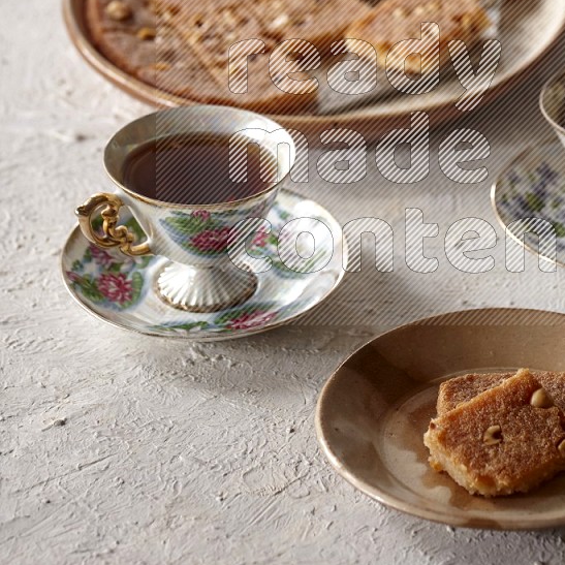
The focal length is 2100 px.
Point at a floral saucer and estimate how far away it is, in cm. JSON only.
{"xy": [259, 313], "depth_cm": 104.4}
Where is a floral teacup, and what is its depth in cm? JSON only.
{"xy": [188, 223], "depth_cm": 102.0}
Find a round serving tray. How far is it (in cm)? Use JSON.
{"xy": [383, 116], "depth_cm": 116.7}
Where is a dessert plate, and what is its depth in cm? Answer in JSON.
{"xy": [505, 341], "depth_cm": 101.2}
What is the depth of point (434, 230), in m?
1.133
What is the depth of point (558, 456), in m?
0.939
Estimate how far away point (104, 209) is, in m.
1.048
